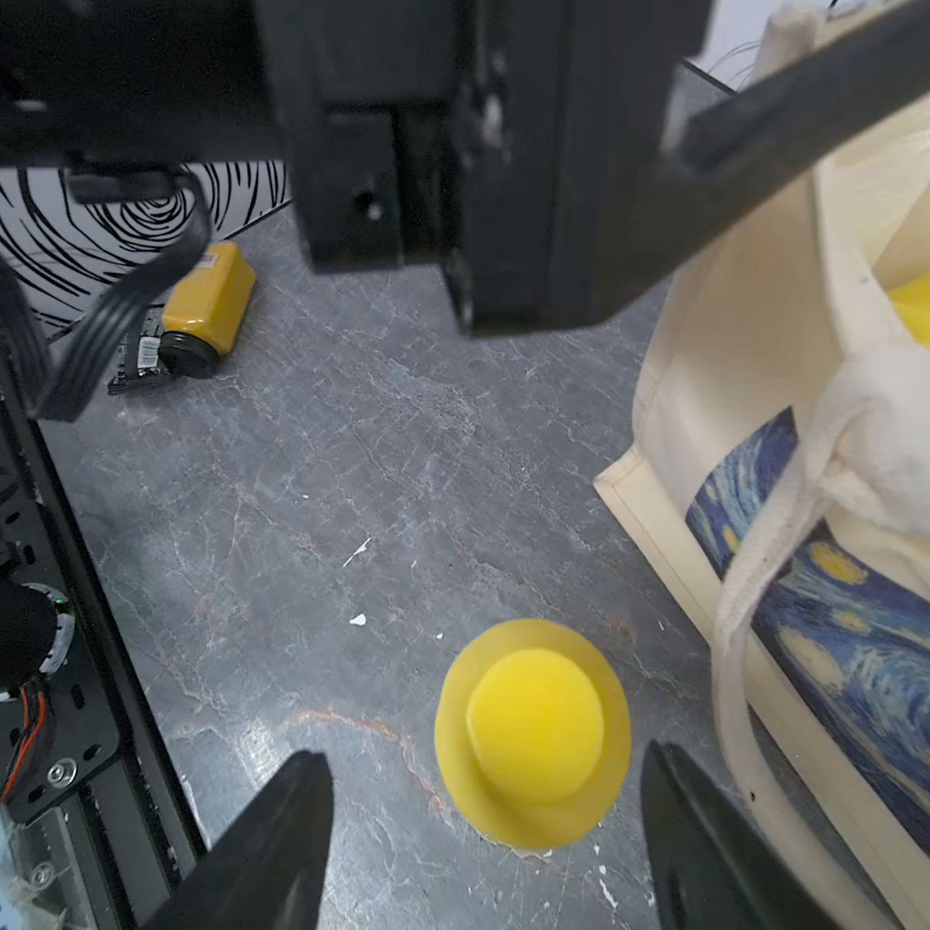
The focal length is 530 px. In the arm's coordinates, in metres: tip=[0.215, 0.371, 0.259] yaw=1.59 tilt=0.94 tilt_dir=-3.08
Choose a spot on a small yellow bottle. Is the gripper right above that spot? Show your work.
Small yellow bottle: pixel (535, 728)
Where the gripper would land: (490, 770)
Error right in the image ≈ 0.009 m
Error up in the image ≈ 0.007 m
Image right, in the arm's axes = (cos(yaw), sin(yaw)) = (cos(1.59), sin(1.59)) = (-0.019, 1.000)
Image up, in the arm's axes = (-sin(yaw), cos(yaw)) = (-1.000, -0.019)
Move = error right × image right + error up × image up = 0.009 × (-0.019, 1.000) + 0.007 × (-1.000, -0.019) = (-0.007, 0.009) m
Goal = tip + move = (0.215, 0.371) + (-0.007, 0.009) = (0.208, 0.380) m
Distance to move = √((-0.007)² + 0.009²) = 0.011 m
Lined up (within 0.02 m)? 0.011 < 0.02, so yes
